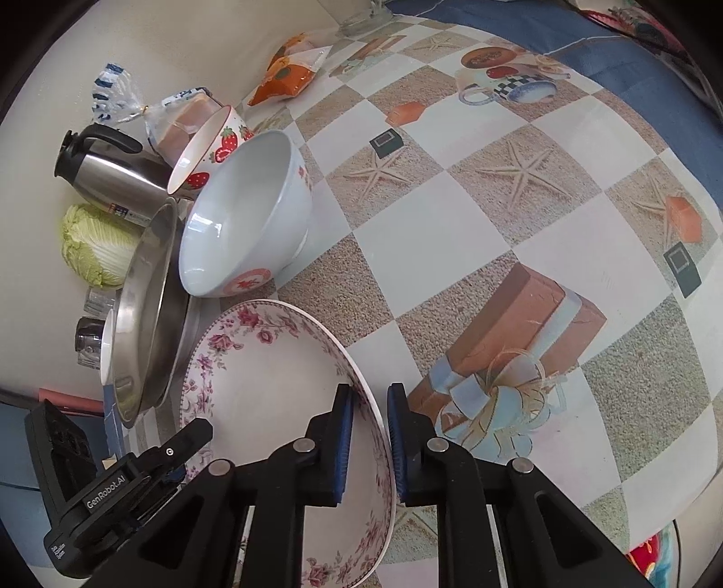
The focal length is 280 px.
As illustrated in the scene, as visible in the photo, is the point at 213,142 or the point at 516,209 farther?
the point at 213,142

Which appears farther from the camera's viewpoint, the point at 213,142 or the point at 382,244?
the point at 213,142

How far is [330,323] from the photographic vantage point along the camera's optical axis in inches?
6.03

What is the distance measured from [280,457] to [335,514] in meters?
0.079

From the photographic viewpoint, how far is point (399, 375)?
129mm

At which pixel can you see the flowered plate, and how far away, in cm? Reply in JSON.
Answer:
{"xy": [270, 375], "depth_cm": 15.6}

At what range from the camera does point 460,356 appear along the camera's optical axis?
4.59 inches

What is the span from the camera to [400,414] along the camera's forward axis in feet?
0.301

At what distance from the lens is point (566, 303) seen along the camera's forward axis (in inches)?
3.82

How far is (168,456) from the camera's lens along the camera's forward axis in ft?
0.419

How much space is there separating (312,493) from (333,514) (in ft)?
0.264

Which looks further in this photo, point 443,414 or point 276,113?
point 276,113

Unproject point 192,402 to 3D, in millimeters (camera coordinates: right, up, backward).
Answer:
(-134, -64, -177)

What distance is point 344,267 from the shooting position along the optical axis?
15.6 centimetres

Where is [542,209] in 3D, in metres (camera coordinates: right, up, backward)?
(0.085, 0.053, -0.107)

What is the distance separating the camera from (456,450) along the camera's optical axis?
72 mm

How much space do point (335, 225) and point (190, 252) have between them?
107mm

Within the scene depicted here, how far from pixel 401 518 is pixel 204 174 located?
29.5 cm
